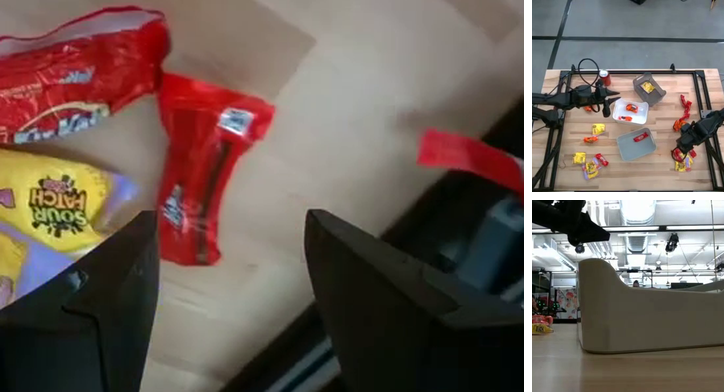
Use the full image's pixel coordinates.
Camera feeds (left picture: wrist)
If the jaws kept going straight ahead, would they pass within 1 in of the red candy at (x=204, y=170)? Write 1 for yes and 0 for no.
1

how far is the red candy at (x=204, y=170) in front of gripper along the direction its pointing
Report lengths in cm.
The forward distance from the fingertips along the gripper's pointing direction to the red candy at (x=204, y=170) is 3.6 cm.

